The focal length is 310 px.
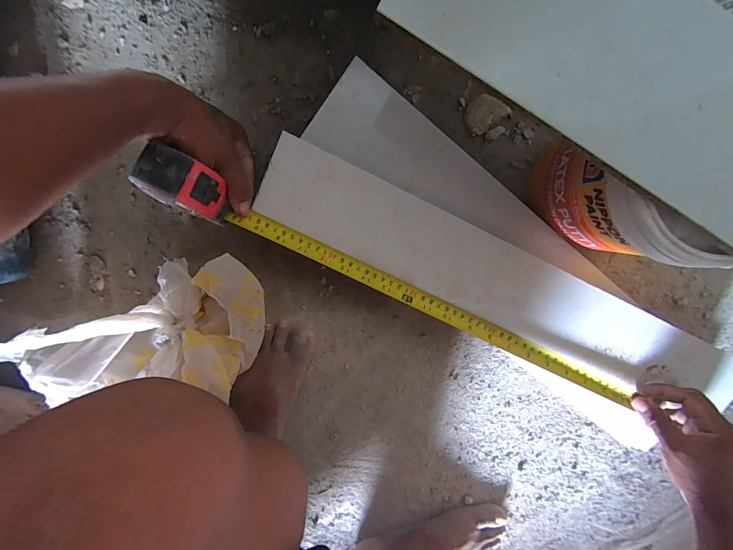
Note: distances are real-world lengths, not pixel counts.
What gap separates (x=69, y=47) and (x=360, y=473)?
2.190 ft

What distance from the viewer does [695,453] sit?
0.304 meters

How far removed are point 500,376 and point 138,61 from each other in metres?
0.614

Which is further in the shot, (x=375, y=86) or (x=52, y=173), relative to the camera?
(x=375, y=86)

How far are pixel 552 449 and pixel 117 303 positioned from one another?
0.650m

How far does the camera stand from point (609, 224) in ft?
0.889

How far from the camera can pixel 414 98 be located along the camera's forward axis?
14.59 inches

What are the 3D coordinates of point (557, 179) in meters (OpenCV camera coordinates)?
(0.200, -0.100, 0.324)

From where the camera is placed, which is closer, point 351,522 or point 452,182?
point 452,182

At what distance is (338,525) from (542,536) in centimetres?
32.0

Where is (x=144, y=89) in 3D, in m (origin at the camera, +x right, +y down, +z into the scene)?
(-0.161, -0.134, 0.224)

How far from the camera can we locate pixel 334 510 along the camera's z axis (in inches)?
18.42

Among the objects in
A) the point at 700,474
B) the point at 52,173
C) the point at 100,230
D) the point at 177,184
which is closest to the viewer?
the point at 52,173

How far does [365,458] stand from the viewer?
17.95 inches

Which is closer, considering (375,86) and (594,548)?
(375,86)

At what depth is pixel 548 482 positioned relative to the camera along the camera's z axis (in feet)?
1.532

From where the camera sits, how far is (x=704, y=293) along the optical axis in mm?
412

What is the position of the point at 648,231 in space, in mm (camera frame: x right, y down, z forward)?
(214, -33, 234)

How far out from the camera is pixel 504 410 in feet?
1.454

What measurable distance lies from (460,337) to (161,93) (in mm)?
410

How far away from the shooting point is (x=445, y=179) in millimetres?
355

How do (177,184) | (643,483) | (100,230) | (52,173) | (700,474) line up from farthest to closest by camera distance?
(643,483), (100,230), (700,474), (177,184), (52,173)

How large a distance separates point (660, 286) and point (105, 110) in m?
0.613
